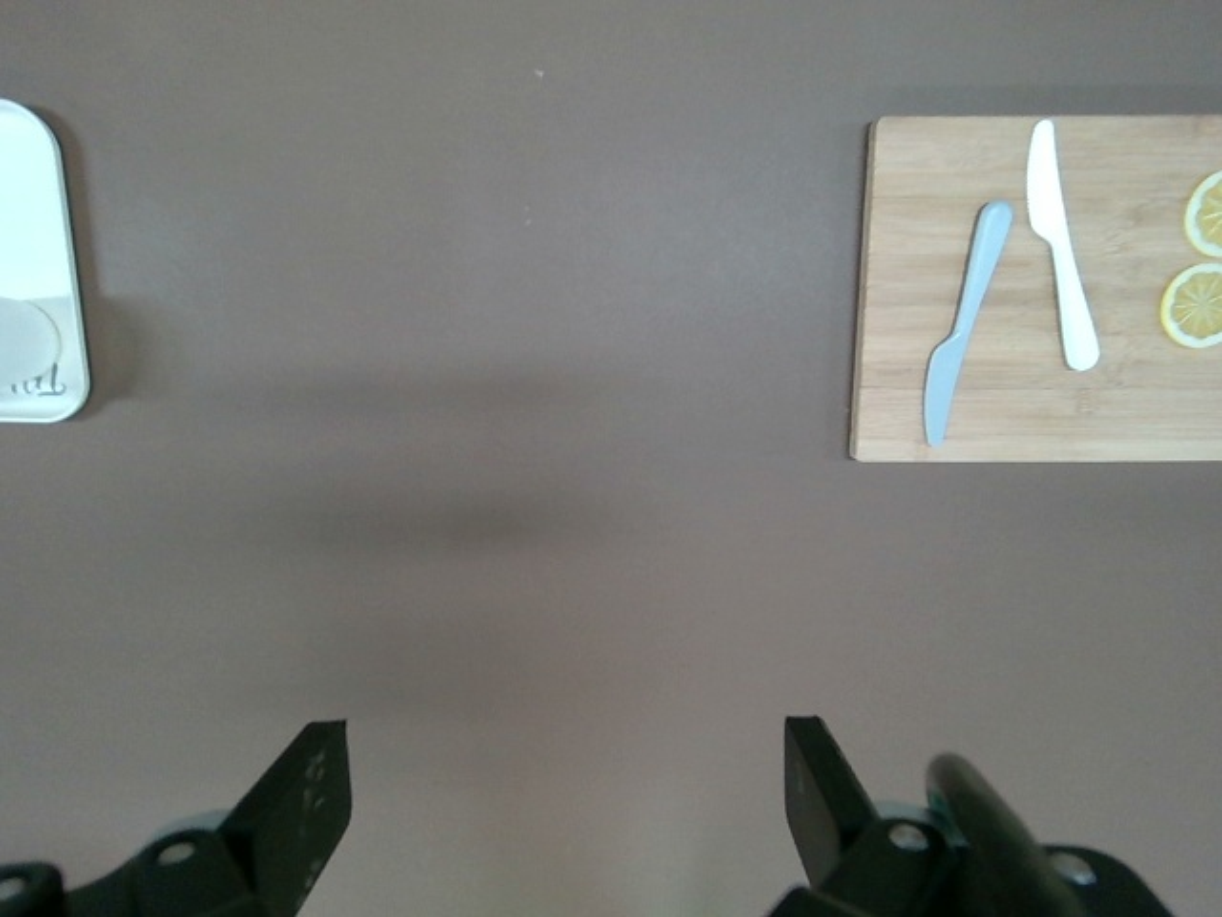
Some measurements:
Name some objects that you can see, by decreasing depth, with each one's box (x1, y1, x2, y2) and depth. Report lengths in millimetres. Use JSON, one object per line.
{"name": "white plastic tray", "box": [0, 99, 90, 422], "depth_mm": 538}
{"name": "white round lid", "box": [0, 296, 61, 386], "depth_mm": 533}
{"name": "white knife", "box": [1027, 118, 1100, 371], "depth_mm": 509}
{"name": "light blue knife", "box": [924, 201, 1012, 447], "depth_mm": 509}
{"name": "wooden cutting board", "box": [850, 117, 1222, 460], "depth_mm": 508}

